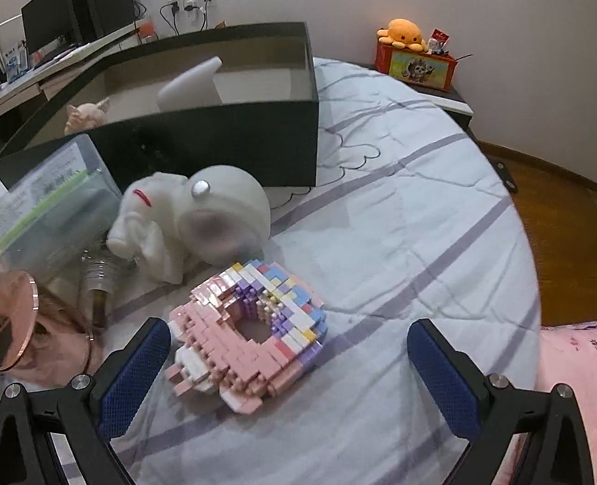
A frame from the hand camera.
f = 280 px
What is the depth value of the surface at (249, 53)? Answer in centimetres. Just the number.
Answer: 28.5
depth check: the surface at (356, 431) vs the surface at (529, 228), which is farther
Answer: surface at (529, 228)
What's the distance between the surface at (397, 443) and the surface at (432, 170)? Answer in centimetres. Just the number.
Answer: 16.6
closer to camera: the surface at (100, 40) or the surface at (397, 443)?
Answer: surface at (397, 443)
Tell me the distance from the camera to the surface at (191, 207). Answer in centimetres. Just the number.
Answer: 10.4
